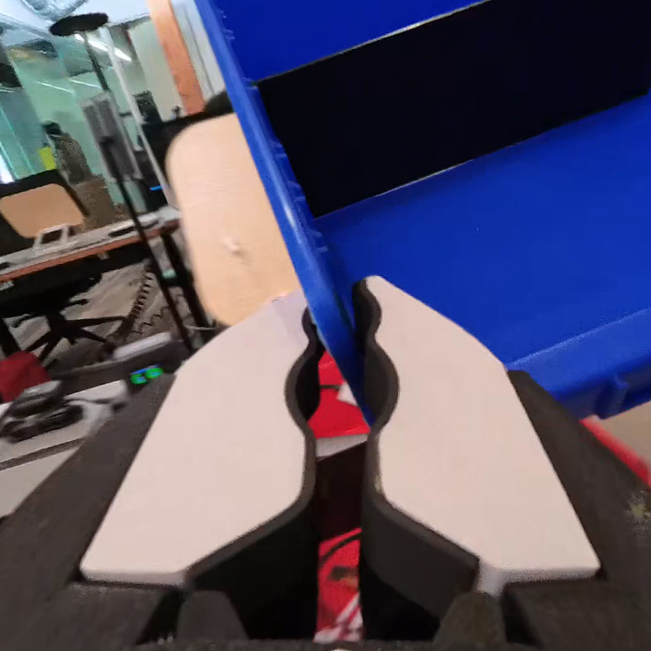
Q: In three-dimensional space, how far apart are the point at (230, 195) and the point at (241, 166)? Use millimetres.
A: 35
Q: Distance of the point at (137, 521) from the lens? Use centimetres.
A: 7.0
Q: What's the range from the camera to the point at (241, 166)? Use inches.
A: 22.3
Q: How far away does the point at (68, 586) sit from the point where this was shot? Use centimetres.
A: 6.3
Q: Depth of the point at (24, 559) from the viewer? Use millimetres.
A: 65
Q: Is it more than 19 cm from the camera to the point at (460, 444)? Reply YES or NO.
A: NO.
